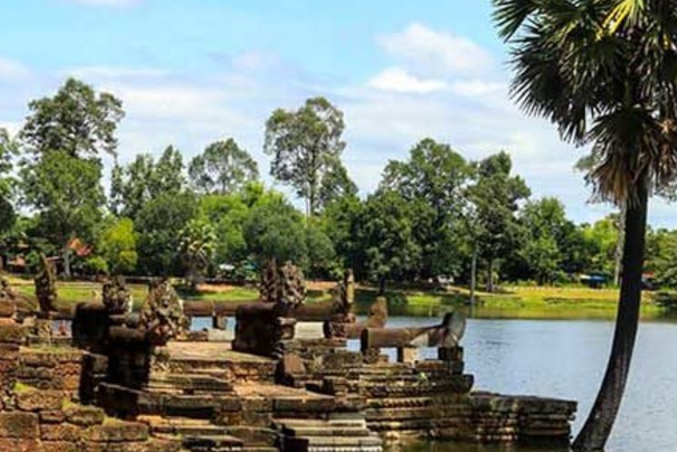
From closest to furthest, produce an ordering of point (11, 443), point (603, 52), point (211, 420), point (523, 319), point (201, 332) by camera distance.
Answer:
point (11, 443), point (211, 420), point (603, 52), point (201, 332), point (523, 319)

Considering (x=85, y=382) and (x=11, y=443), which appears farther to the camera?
(x=85, y=382)

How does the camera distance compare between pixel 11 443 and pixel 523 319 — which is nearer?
pixel 11 443

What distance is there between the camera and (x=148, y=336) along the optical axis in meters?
16.9

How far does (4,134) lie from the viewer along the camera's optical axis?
256ft

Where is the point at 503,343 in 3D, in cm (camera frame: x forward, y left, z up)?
(5307, -646, -461)

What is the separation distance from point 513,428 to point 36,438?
461 inches

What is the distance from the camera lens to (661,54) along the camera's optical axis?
806 inches

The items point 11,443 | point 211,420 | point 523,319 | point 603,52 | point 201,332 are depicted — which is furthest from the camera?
point 523,319

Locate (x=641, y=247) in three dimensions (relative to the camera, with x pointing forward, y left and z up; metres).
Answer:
(21.66, -4.83, -0.34)

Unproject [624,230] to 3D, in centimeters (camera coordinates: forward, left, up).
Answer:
(2181, -459, -7)

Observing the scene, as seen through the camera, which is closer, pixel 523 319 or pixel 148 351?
pixel 148 351

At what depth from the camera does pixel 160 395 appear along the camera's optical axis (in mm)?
16795

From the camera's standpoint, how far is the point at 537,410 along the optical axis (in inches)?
893

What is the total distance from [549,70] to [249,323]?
627cm

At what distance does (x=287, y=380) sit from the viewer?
20274 mm

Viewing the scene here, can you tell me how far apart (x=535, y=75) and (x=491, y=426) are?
589cm

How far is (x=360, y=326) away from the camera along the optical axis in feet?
78.3

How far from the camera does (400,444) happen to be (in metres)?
21.6

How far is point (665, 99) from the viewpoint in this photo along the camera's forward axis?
20.9 m

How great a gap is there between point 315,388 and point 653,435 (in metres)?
8.42

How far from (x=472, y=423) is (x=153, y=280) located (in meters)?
7.94

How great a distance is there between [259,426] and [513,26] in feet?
26.0
